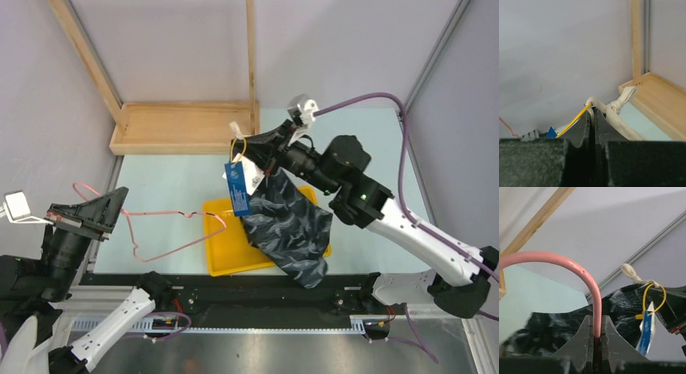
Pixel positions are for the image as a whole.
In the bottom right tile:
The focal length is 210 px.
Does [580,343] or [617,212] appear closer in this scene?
[580,343]

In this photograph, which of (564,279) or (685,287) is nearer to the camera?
(685,287)

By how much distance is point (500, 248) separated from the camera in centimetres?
88.2

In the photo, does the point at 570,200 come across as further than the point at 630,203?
No

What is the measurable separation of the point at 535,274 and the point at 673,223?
76.3 cm

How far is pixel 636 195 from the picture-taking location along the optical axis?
0.936 meters

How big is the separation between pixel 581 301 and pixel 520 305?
451 millimetres

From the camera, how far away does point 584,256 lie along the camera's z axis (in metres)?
1.093

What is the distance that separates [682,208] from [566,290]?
739 mm

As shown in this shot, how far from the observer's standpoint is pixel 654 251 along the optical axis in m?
1.186

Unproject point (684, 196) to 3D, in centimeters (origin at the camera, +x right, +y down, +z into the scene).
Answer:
(44.7, -40.6, 103.9)

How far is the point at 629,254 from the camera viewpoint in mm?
1206

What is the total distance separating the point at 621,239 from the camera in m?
1.097

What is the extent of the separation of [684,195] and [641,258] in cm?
37.7

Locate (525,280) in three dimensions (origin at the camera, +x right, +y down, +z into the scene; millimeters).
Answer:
(-294, 0, 953)

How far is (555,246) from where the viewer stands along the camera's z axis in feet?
3.203

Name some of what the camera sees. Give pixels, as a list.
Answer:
- hook (533, 259)

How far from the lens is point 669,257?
112.2 cm
